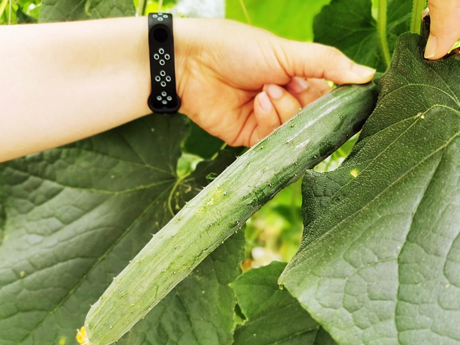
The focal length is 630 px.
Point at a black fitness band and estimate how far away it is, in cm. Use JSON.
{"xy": [162, 65], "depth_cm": 40.3}
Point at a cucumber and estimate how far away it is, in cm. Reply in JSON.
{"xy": [226, 208], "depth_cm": 31.5}
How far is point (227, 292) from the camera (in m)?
0.408
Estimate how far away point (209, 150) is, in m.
0.529
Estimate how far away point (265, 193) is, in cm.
32.2
